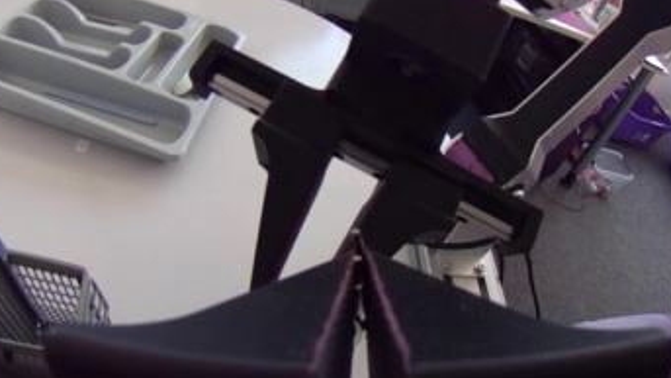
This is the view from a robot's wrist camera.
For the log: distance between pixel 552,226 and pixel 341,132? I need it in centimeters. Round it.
~178 centimeters
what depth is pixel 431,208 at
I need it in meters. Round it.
~0.16 meters
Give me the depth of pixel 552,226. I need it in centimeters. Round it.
~169 centimeters
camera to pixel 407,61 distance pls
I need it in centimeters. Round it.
~13 centimeters
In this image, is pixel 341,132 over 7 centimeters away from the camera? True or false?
True
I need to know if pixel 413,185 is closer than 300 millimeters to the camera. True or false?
True
